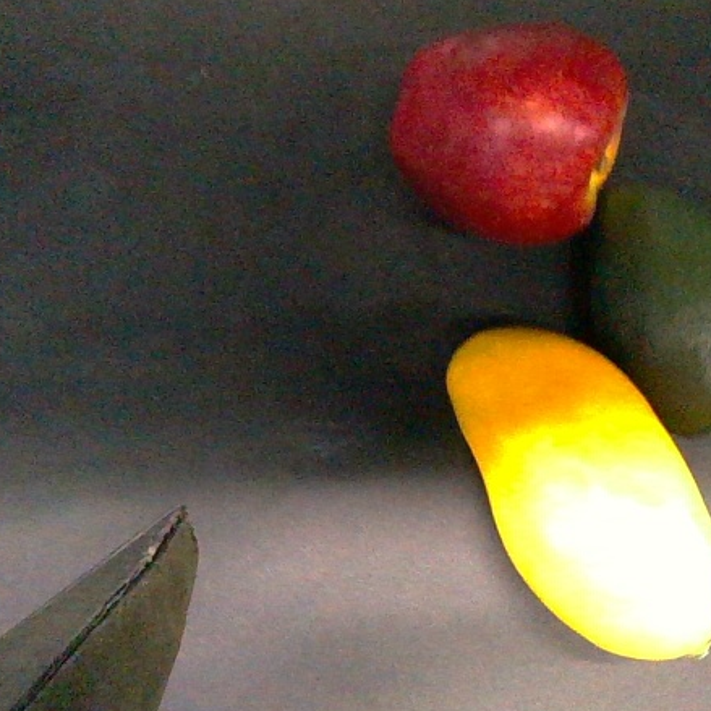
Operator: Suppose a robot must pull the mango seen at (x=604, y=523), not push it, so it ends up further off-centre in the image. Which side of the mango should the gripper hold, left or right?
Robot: right
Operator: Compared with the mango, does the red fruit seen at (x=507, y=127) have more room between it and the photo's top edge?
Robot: no
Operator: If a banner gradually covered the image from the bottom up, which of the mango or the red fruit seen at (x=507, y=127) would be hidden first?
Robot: the mango
